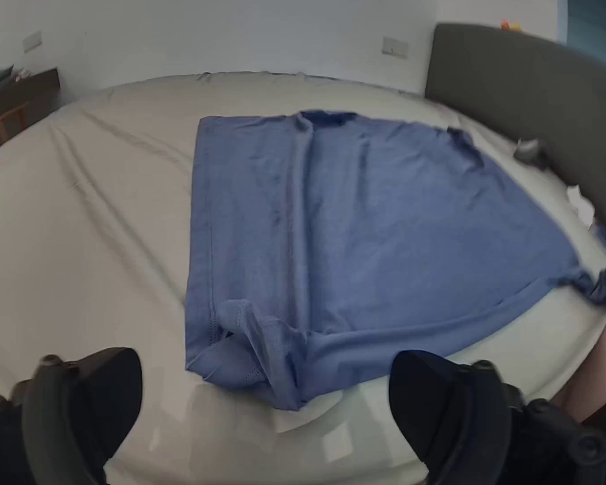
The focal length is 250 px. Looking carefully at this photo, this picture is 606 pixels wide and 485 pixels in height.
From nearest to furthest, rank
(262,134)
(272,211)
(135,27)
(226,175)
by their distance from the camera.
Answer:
(272,211) → (226,175) → (262,134) → (135,27)

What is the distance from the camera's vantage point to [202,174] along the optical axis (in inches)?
10.84

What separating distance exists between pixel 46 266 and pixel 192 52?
1.32 m

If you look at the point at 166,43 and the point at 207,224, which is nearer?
the point at 207,224

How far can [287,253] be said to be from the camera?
20.6 cm

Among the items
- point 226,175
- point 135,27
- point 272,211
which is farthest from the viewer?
point 135,27

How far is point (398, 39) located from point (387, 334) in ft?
5.25

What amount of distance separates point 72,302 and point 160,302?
0.256 ft

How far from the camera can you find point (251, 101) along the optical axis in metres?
0.59

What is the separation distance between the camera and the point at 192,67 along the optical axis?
1.01 m

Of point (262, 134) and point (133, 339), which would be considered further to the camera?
point (262, 134)

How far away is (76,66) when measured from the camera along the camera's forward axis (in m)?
0.77

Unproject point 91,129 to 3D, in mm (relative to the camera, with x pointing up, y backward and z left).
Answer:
(272, -414, 495)

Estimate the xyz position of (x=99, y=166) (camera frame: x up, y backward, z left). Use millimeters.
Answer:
(113, -280, 301)

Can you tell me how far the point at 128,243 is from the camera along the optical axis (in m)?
0.19

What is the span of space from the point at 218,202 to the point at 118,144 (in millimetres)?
294

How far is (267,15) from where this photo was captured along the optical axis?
35.77 inches

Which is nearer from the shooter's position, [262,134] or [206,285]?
[206,285]

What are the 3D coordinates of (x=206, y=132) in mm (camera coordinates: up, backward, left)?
(186, -377, 159)

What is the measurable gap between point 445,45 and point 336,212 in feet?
4.89

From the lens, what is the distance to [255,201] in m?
0.25

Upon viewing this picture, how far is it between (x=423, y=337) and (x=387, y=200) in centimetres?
16.7

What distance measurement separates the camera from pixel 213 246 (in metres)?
0.20
